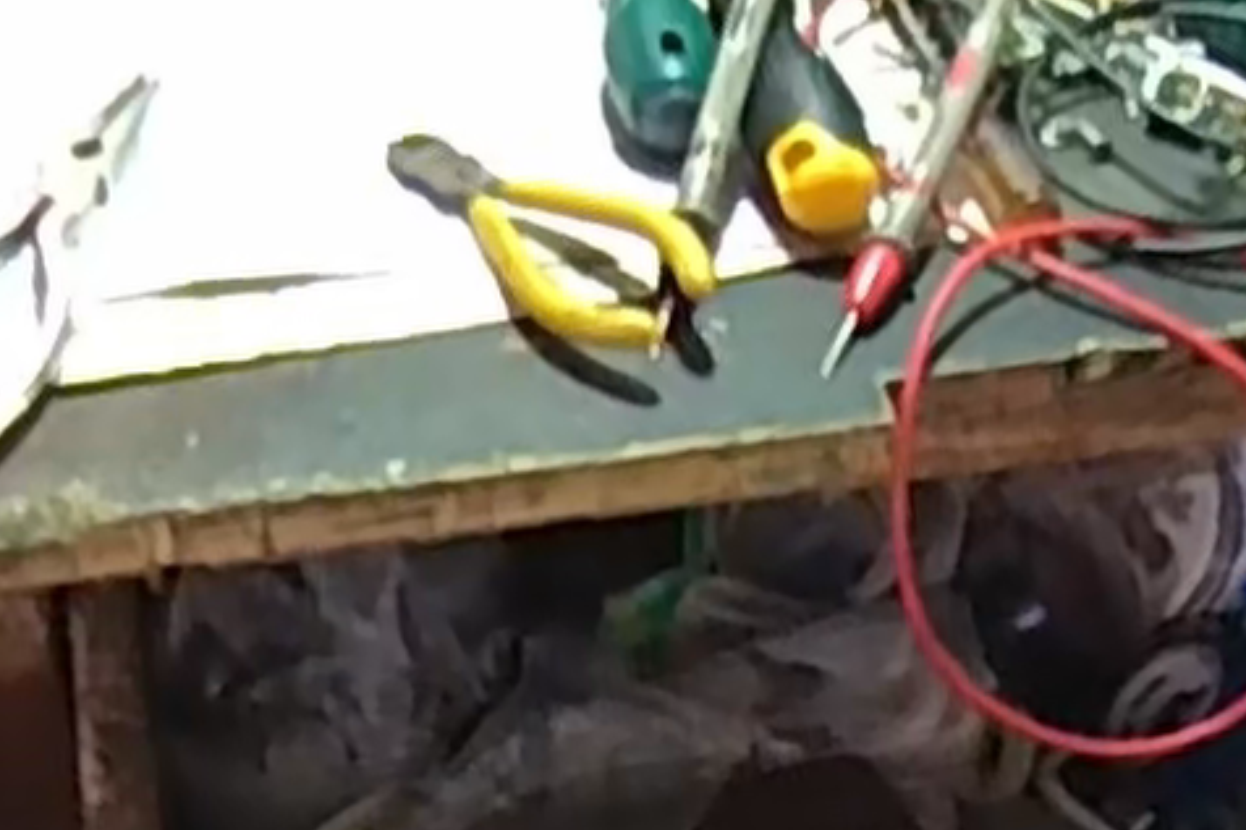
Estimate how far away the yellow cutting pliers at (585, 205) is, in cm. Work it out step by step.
Opposite edges: (387, 165), (714, 266)
Actual size across the line of sight ≈ 8.1 cm
Apparent size = sqrt((714 - 387)^2 + (266 - 165)^2) = 342 px
Focal length ≈ 1990 px
Distance from the camera = focal length * actual size / apparent size = 1990 * 8.1 / 342 = 47.1 cm
